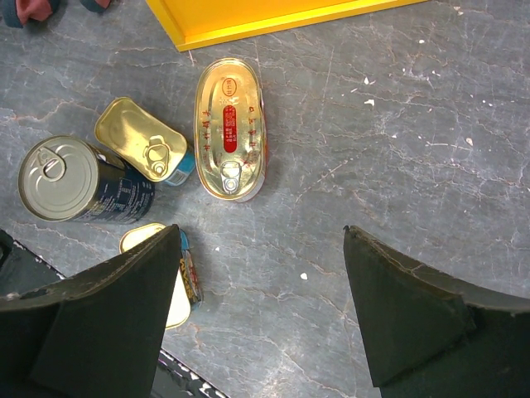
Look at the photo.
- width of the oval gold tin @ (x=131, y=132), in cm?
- That'd be about 5 centimetres.
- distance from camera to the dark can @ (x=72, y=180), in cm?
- I'd estimate 27 centimetres.
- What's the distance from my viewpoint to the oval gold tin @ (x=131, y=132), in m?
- It's 0.33 metres away.
